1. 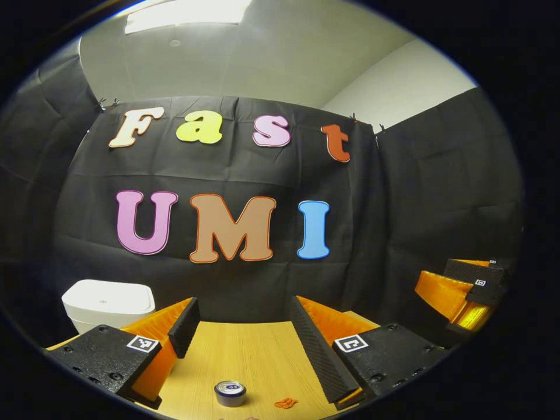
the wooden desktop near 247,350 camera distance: 0.452m
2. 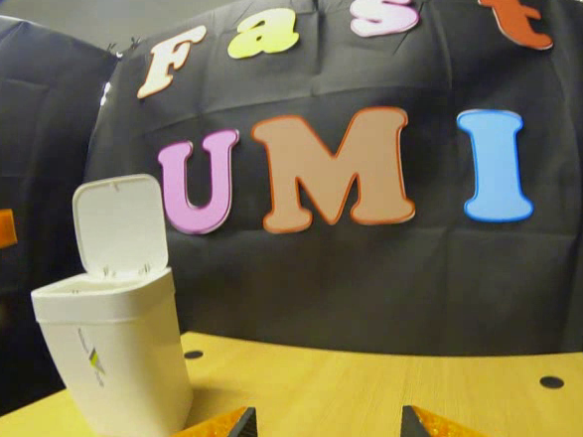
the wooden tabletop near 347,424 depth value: 0.398m
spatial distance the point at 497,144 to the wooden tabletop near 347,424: 0.683m
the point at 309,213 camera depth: 0.748m
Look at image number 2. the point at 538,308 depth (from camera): 0.539m
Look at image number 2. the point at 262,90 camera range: 0.818m
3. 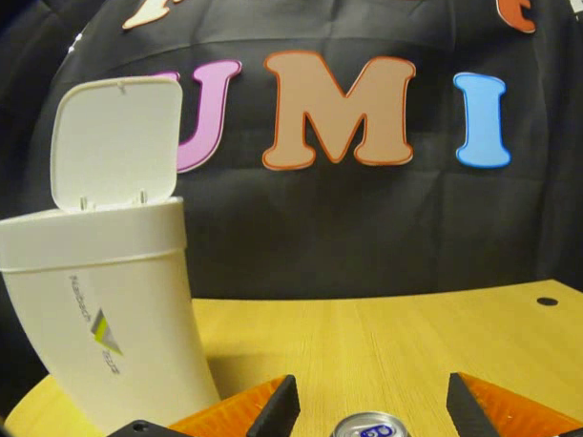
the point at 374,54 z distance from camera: 0.584m
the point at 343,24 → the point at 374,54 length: 0.133m
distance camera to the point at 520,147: 0.547m
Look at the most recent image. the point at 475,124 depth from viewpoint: 0.564m
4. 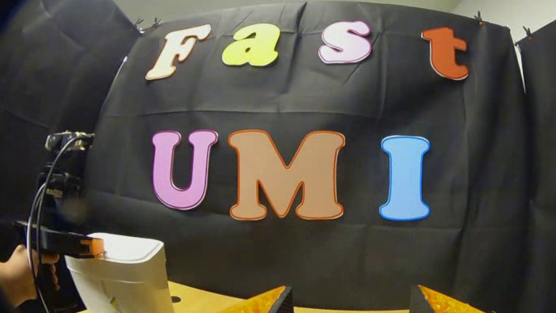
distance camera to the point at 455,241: 0.617m
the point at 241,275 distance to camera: 0.776m
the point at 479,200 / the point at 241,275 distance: 0.807m
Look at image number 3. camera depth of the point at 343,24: 0.590m
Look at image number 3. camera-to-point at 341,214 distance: 0.647m
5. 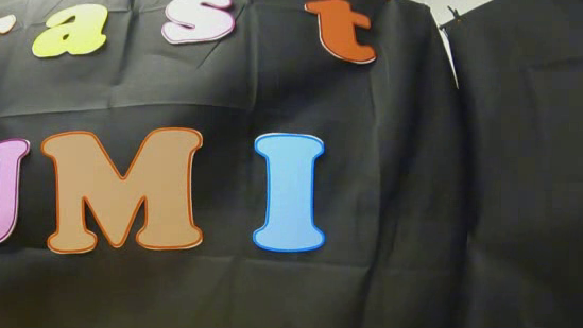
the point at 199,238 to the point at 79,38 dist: 0.713m
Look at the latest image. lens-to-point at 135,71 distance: 0.777m
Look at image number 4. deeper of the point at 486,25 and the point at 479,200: the point at 486,25
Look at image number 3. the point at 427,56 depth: 0.565m
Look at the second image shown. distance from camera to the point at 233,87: 0.855m
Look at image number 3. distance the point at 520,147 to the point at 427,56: 0.338m
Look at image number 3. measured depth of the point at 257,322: 0.591m
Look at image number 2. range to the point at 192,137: 0.893m
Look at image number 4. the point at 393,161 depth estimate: 0.716m
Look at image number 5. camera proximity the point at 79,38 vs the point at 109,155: the point at 109,155
